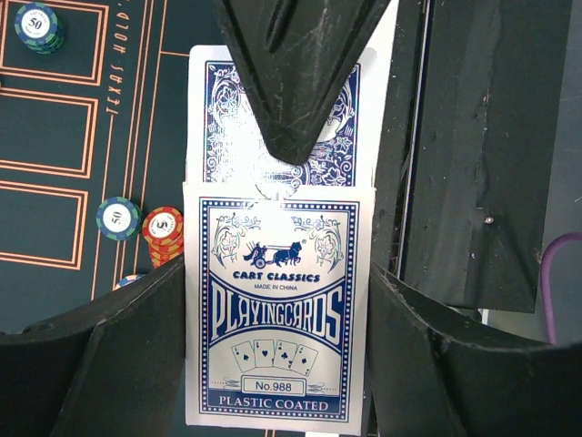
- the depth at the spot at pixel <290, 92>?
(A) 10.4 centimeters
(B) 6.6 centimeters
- A
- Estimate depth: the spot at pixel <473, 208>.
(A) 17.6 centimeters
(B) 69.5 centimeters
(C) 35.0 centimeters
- C
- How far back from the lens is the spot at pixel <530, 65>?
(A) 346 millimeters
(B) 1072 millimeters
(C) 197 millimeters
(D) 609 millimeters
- A
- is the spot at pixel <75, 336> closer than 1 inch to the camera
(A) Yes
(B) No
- B
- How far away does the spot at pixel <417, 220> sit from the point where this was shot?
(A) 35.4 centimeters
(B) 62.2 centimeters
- A
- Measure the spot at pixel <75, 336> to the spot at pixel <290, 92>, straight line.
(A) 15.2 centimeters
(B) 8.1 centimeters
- B
